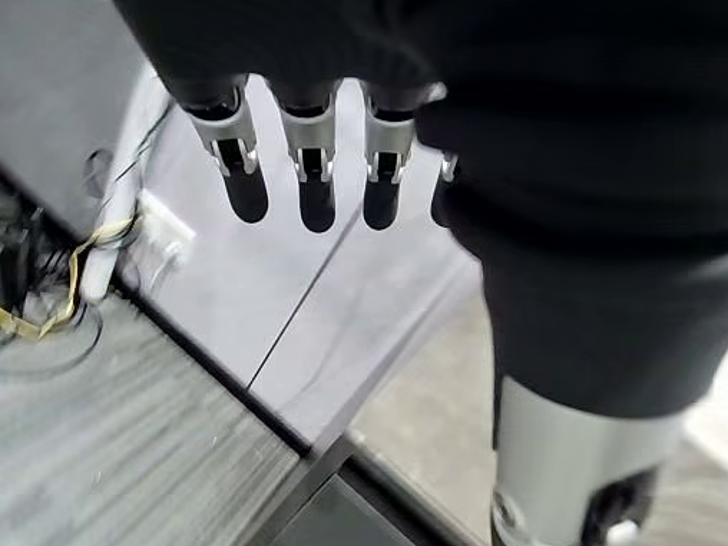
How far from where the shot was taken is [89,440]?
78.9cm

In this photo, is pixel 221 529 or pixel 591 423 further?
pixel 221 529

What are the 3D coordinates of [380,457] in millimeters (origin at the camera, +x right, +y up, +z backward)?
(12, -141, -328)

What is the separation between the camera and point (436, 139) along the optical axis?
72 millimetres

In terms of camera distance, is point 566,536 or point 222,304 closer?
point 566,536

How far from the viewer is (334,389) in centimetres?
89.1

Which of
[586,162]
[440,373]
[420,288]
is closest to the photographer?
[586,162]

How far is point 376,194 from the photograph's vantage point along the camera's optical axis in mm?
172

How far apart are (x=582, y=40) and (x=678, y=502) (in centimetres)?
31.3

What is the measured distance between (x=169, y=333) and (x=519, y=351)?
1.045 m

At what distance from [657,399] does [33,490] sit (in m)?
0.904

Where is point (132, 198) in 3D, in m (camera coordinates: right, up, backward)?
(-0.434, 0.137, -0.868)

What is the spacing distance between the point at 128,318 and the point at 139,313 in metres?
0.028

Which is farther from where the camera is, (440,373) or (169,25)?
(440,373)

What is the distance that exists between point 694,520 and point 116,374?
0.967m

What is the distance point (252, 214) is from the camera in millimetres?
168

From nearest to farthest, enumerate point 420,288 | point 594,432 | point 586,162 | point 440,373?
point 586,162 → point 594,432 → point 440,373 → point 420,288

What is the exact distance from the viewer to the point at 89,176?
3.166ft

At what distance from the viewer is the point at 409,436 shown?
1.033 ft

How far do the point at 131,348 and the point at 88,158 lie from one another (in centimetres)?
40.2

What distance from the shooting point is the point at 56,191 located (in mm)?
1004

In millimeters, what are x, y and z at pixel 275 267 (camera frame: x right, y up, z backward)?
(-170, 9, -868)

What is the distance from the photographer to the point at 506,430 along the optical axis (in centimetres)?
9.2
